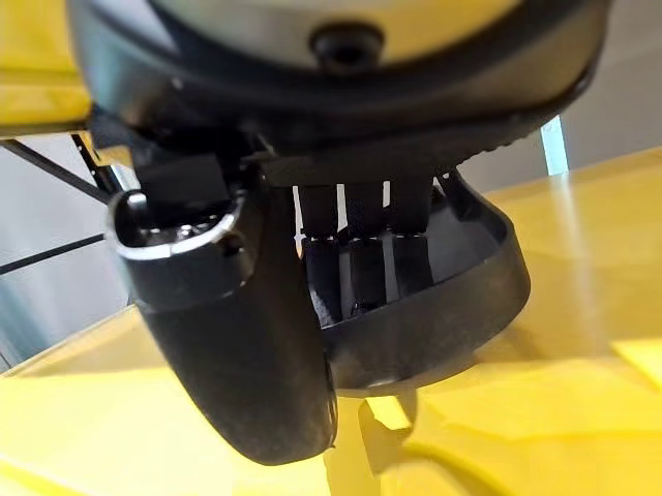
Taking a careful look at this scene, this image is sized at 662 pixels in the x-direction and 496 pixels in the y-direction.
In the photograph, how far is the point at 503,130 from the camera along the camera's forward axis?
56 millimetres

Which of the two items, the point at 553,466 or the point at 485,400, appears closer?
the point at 553,466

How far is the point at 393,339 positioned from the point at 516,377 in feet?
0.214

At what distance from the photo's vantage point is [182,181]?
54mm

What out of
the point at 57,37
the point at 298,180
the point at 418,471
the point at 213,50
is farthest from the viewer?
the point at 57,37

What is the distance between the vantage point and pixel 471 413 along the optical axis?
4.35 inches

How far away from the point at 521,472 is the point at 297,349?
77 mm

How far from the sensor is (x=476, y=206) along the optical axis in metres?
0.124

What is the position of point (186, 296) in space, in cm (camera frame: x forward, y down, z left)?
(5.1, 0.6, 2.3)

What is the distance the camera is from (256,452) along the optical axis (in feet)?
0.216

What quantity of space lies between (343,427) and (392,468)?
0.085 feet

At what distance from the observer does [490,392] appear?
0.116m

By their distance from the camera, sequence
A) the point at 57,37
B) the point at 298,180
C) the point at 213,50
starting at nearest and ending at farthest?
1. the point at 213,50
2. the point at 298,180
3. the point at 57,37

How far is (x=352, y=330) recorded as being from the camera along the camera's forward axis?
8.7 centimetres

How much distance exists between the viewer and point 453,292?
84 mm

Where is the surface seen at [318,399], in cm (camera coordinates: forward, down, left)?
(6.9, 3.1, 0.3)

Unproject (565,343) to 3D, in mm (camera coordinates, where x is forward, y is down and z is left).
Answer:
(125, 34, -94)

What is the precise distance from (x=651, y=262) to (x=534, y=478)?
135 millimetres

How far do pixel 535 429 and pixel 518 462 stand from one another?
0.013m

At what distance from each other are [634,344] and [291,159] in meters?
0.139

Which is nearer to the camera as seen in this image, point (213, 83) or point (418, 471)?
point (213, 83)

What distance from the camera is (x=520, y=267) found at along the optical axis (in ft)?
0.296

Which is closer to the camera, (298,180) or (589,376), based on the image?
(298,180)
